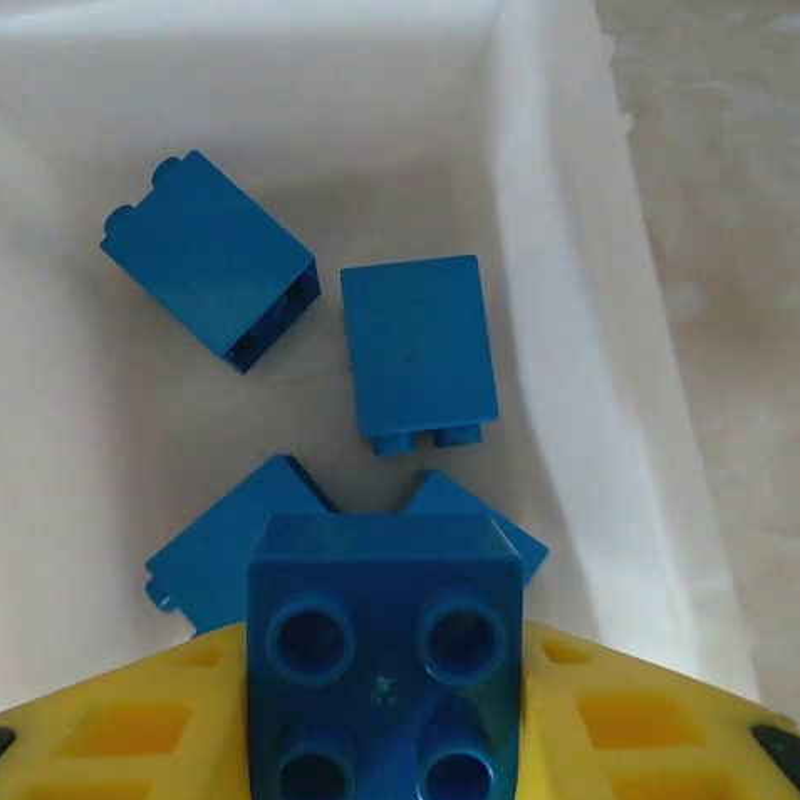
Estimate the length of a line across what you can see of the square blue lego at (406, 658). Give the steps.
True size ~ 3.2 cm
Edges: (247, 658), (522, 658)
Size in the image = 522 - 247 = 275 px
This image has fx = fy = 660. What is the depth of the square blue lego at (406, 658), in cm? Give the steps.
Depth = focal length * true size / size in the image = 660 * 3.2 / 275 = 7.7 cm
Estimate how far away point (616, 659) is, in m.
0.08
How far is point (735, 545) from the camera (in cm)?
18.1
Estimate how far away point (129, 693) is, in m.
0.07
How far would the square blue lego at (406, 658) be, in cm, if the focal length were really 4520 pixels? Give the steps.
Depth = focal length * true size / size in the image = 4520 * 3.2 / 275 = 52.6 cm
